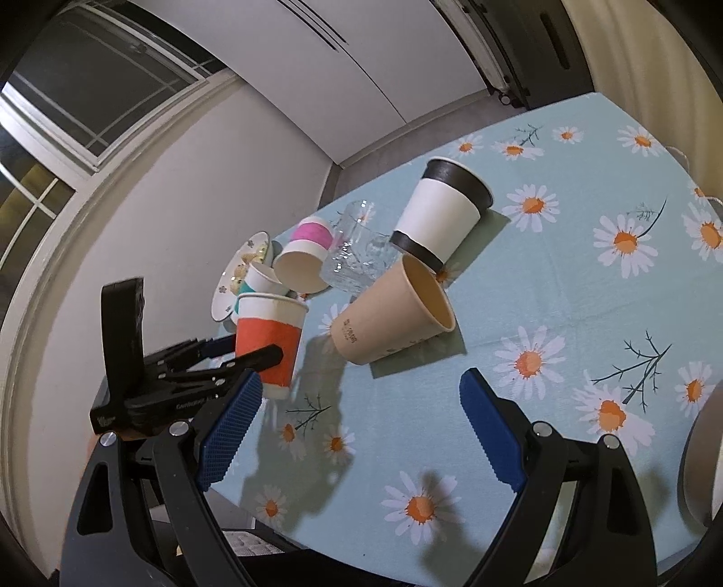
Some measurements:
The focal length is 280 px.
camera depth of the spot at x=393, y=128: 131.3 centimeters
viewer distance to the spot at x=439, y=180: 21.4 centimeters
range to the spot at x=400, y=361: 24.0 centimeters
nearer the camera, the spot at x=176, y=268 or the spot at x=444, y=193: the spot at x=444, y=193
